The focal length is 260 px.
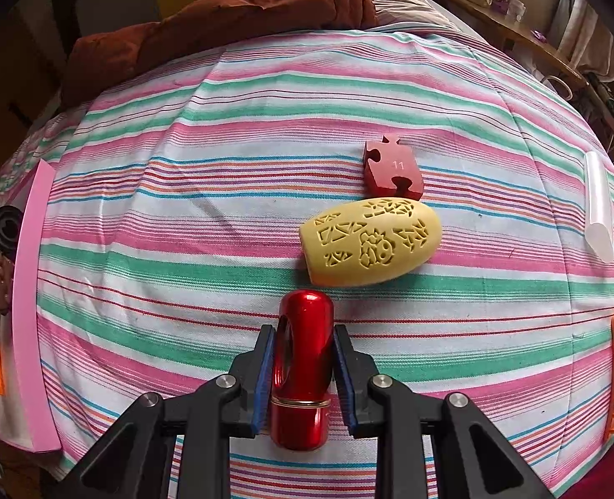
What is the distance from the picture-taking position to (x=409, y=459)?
40mm

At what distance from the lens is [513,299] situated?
0.384 feet

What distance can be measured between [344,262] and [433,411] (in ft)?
0.23

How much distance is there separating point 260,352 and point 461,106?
249 mm

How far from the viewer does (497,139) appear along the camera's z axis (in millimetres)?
163

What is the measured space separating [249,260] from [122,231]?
3.72 inches

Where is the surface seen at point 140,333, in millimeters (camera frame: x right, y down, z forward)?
(-96, 47, 119)

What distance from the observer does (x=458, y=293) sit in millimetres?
122

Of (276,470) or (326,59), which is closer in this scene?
(276,470)

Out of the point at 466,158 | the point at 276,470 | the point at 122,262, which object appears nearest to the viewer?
the point at 276,470

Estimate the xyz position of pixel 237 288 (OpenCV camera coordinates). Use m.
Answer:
(-0.036, 0.020, 0.129)

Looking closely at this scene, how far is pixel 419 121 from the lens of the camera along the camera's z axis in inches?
6.64

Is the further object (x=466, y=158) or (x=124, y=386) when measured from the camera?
(x=466, y=158)

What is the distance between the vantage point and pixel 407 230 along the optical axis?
110 millimetres

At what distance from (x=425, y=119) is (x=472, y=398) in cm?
19.6

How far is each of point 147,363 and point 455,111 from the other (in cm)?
29.3

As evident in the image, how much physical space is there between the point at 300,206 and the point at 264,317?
0.212ft

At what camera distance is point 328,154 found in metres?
0.16

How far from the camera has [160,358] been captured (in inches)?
4.51

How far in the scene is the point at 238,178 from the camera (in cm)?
15.5

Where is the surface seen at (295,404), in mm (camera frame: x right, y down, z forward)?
(-4, 61, 89)

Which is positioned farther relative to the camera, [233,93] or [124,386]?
[233,93]

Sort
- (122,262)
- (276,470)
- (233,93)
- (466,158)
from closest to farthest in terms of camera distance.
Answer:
(276,470) → (122,262) → (466,158) → (233,93)
